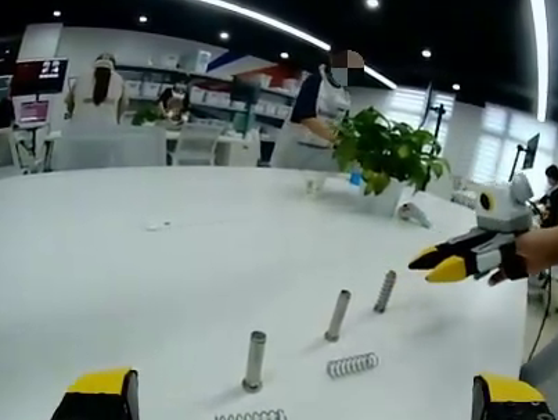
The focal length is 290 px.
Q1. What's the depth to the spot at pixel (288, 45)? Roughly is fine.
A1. Approx. 4984 mm

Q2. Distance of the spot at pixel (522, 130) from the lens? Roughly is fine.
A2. Approx. 3263 mm

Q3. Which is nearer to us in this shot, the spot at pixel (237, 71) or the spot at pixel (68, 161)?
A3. The spot at pixel (68, 161)

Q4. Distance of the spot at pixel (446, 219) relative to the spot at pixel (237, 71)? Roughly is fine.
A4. Approx. 4834 mm

